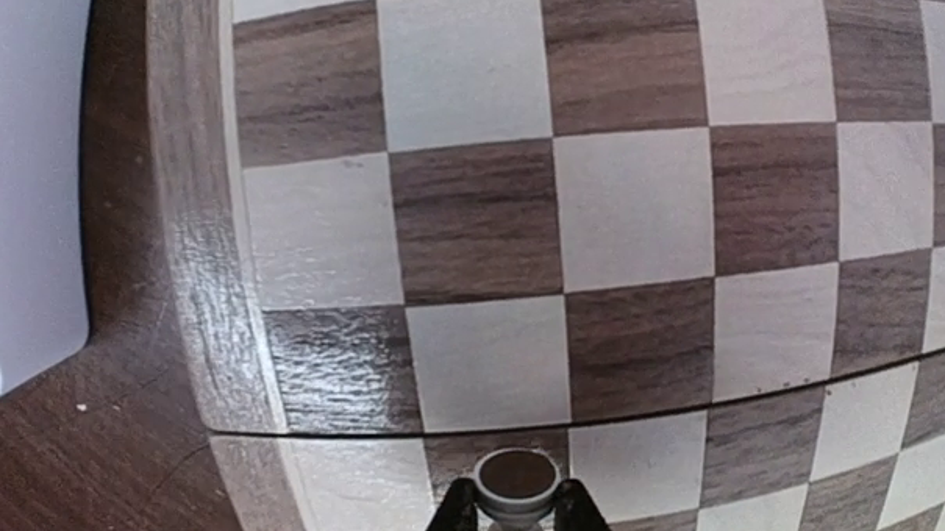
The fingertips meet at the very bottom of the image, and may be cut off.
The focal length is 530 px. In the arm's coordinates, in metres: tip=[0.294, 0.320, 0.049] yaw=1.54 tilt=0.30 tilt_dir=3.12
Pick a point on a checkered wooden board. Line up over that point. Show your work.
Checkered wooden board: pixel (619, 135)
Going straight down, the gripper lands at: (515, 504)
Gap right in the image ≈ 0.020 m
Gap up in the image ≈ 0.070 m
Image right, in the arm's axes = (cos(yaw), sin(yaw)) = (cos(1.54), sin(1.54)) = (0.031, 1.000)
Image up, in the arm's axes = (-sin(yaw), cos(yaw)) = (-1.000, 0.031)
Move = gap right × image right + gap up × image up = 0.020 × (0.031, 1.000) + 0.070 × (-1.000, 0.031) = (-0.069, 0.022) m
New position = tip + move = (0.294, 0.320) + (-0.069, 0.022) = (0.225, 0.342) m
Length of the move = √((-0.069)² + 0.022²) = 0.072 m
Already lined up (within 0.02 m)? 0.072 ≥ 0.02, so no
